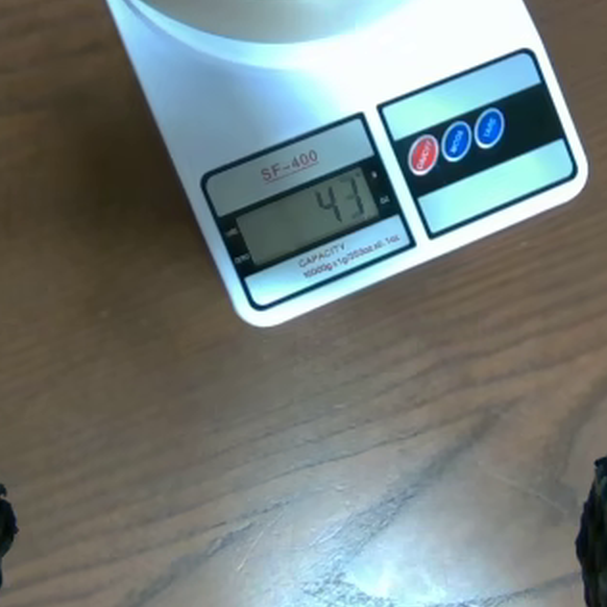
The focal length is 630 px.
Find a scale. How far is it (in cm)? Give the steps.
Pixel: (377, 143)
Edges: (171, 154), (524, 7)
Span in pixels = √((524 − 171)² + (154 − 7)²) = 382 px
True span ≈ 14.9 cm
Depth = focal length × true span / span in pixels = 630 × 14.9 / 382 = 24.6 cm
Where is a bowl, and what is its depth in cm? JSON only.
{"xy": [248, 12], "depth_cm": 16.5}
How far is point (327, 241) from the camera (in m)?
0.236
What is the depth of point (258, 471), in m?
0.242
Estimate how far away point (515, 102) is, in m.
0.242
